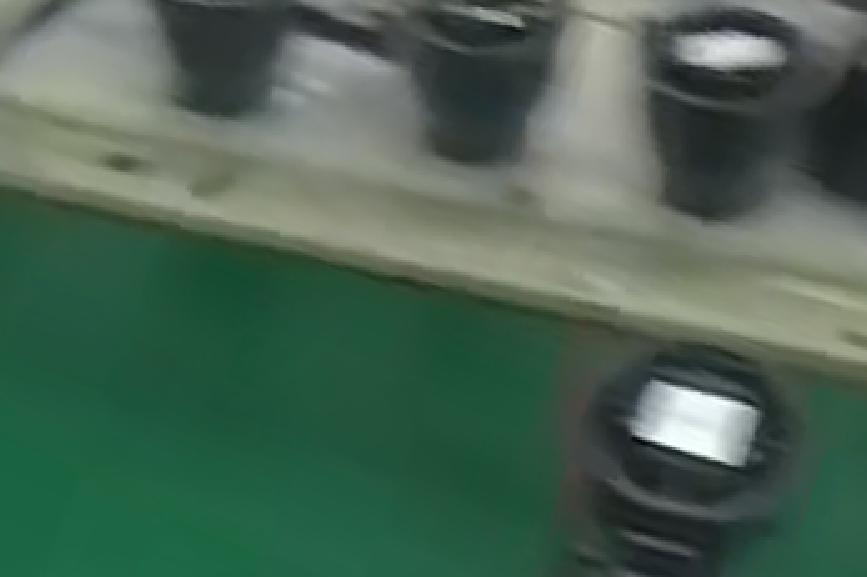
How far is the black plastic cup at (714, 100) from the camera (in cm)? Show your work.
Edge pixels: (722, 6), (722, 221)
Real size ≈ 6.7 cm
Size in the image = 221 - 6 = 215 px
Focal length ≈ 1860 px
Distance from the camera = focal length × real size / size in the image = 1860 × 6.7 / 215 = 58.0 cm
